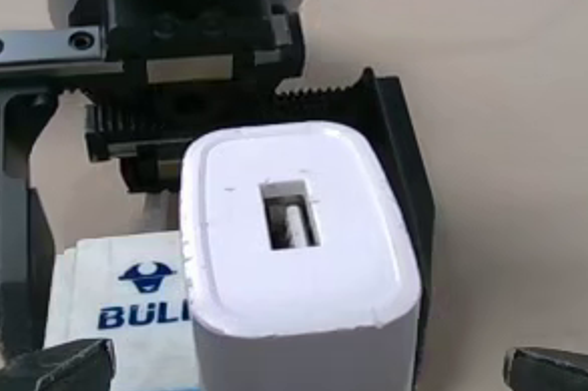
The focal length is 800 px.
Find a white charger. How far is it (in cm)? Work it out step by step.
Location: (302, 355)
Edges: (200, 367), (415, 346)
Size in the image = sqrt((415 - 200)^2 + (367 - 346)^2) = 216 px
Actual size ≈ 2.3 cm
Distance from the camera = focal length * actual size / size in the image = 800 * 2.3 / 216 = 8.5 cm
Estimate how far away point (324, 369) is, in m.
0.084
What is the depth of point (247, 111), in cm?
18.4
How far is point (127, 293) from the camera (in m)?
0.147
